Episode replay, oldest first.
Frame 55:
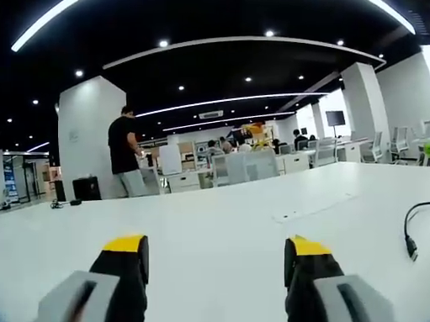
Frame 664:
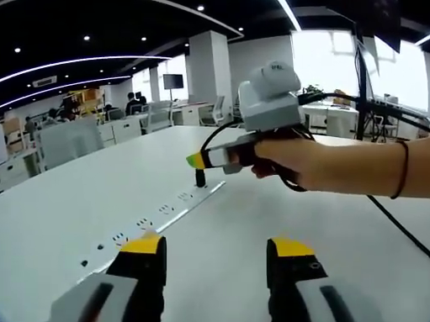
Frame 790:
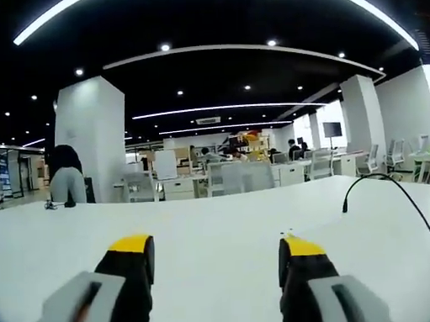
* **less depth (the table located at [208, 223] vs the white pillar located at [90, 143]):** the table
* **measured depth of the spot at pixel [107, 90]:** 2.46 metres
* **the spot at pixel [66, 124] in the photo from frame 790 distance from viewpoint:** 2.06 metres
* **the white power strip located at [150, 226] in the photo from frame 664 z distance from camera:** 0.22 metres
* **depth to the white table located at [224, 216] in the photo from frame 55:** 0.51 metres
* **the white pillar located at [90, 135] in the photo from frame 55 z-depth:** 2.18 metres
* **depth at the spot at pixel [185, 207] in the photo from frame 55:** 0.66 metres
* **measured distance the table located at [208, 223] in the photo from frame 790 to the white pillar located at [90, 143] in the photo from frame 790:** 2.46 metres
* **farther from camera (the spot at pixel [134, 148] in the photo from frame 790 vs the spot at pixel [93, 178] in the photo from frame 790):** the spot at pixel [134, 148] in the photo from frame 790
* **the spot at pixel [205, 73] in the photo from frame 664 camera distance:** 3.80 metres
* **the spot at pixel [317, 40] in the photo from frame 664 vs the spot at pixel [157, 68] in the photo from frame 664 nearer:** the spot at pixel [317, 40] in the photo from frame 664
